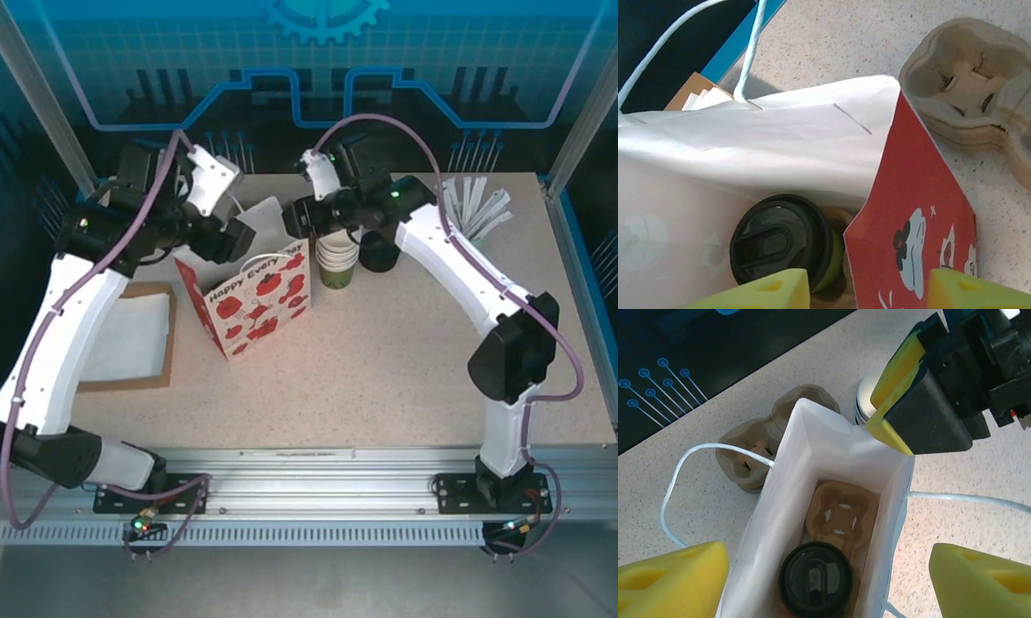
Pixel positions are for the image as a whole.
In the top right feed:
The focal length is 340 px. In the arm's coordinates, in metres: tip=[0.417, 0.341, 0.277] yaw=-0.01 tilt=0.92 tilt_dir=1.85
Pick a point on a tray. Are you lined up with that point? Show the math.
Tray: at (1027, 112)
Where the gripper would land, going straight down: (885, 287)
Gap right in the image ≈ 0.072 m
Gap up in the image ≈ 0.133 m
Image right, in the arm's axes = (cos(yaw), sin(yaw)) = (cos(-0.01), sin(-0.01)) = (1.000, -0.010)
Image up, in the arm's axes = (-sin(yaw), cos(yaw)) = (0.010, 1.000)
Move = gap right × image right + gap up × image up = 0.072 × (1.000, -0.010) + 0.133 × (0.010, 1.000) = (0.073, 0.132) m
Target = tip + move = (0.417, 0.341) + (0.073, 0.132) = (0.490, 0.473) m
Distance to move = √(0.073² + 0.132²) = 0.151 m
Lined up (within 0.02 m)? 0.151 ≥ 0.02, so no
